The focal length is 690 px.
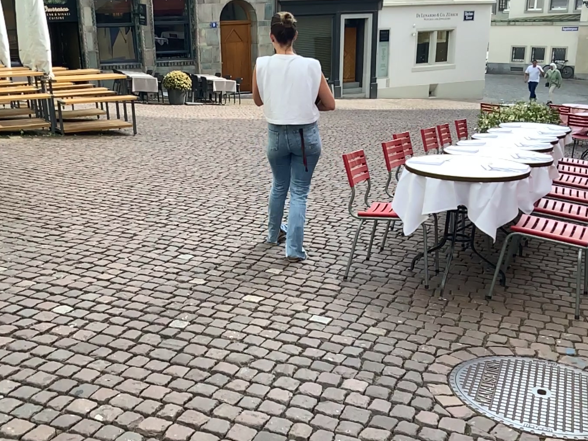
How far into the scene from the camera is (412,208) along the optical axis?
160 inches

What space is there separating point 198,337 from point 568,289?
2433 millimetres

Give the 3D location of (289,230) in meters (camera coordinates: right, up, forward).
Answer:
(-0.03, -0.07, 4.73)

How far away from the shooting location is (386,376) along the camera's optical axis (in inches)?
117

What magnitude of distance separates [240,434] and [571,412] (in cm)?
131

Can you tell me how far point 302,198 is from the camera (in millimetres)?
4656

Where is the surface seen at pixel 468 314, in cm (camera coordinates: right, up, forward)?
(94, -51, 378)

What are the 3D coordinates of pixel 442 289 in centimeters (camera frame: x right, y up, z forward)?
(89, -41, 422)

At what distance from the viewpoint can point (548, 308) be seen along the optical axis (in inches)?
157

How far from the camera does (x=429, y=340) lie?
3.39 metres

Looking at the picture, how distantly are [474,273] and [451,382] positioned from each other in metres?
1.76

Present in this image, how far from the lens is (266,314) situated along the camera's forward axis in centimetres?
358

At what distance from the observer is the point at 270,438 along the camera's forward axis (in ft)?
7.89

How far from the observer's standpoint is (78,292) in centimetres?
372

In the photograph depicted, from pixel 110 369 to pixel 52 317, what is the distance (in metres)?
0.68

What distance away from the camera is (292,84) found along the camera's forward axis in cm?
434
